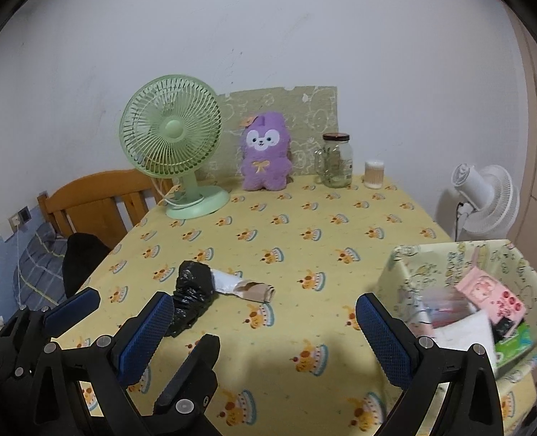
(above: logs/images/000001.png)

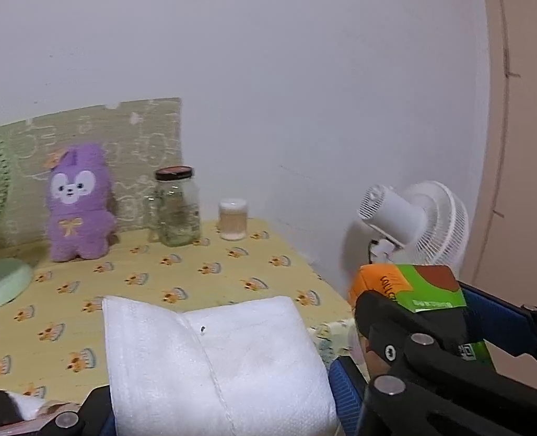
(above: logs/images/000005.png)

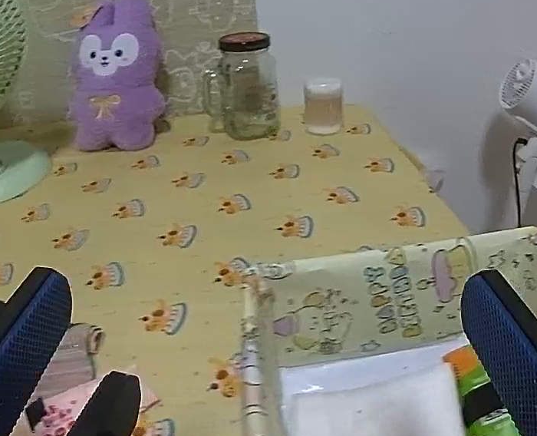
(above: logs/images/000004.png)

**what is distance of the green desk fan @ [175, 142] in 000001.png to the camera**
Depth: 37.5 cm.

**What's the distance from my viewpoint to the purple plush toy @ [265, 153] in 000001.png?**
That's 55.6 cm.

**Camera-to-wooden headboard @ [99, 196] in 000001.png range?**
The depth is 71.8 cm.

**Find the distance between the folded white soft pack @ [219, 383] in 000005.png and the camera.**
Roughly 9.1 cm.

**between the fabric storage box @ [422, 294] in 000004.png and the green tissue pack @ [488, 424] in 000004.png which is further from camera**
The fabric storage box is more distant.

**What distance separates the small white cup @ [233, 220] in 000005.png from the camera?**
61.2 cm, roughly.

